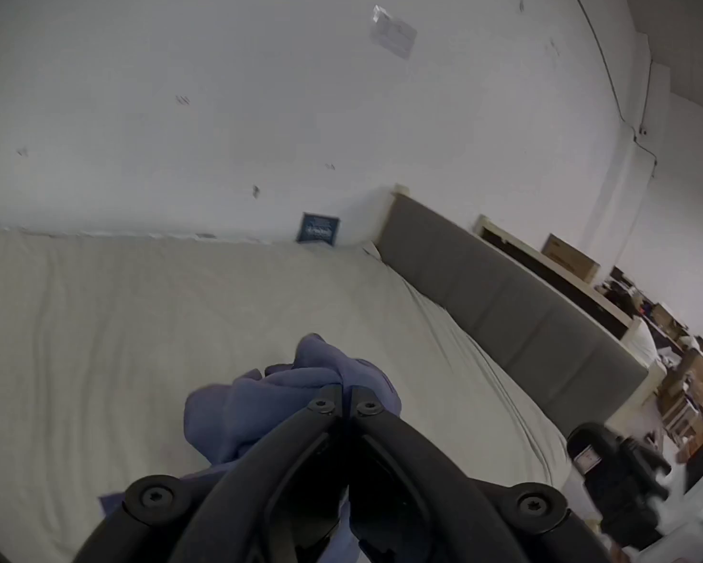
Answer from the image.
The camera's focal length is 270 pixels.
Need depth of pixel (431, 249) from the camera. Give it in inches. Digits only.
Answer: 38.2
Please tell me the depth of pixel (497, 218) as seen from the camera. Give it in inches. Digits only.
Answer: 70.3
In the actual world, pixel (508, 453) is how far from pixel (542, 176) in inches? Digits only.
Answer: 87.5
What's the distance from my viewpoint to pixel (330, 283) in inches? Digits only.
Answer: 34.8
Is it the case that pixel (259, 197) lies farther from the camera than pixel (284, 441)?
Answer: yes
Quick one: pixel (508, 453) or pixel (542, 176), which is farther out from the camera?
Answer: pixel (542, 176)
